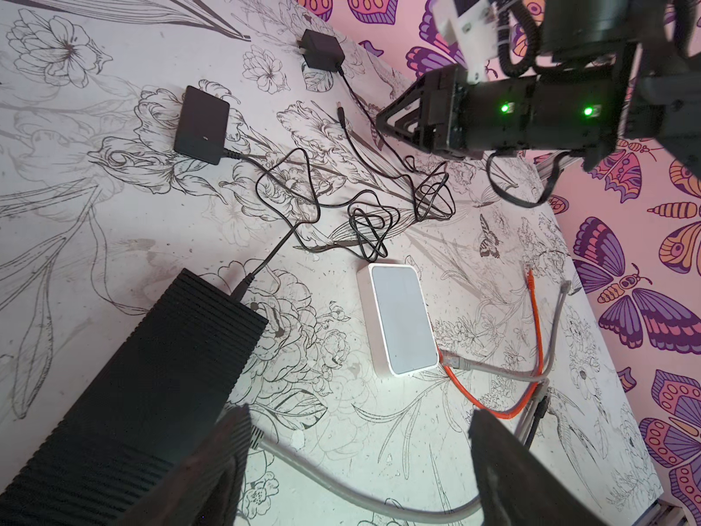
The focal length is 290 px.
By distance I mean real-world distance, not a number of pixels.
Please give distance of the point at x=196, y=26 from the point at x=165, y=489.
38.7 cm.
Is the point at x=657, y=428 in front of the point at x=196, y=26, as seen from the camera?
No.
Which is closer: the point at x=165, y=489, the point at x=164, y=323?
The point at x=165, y=489.
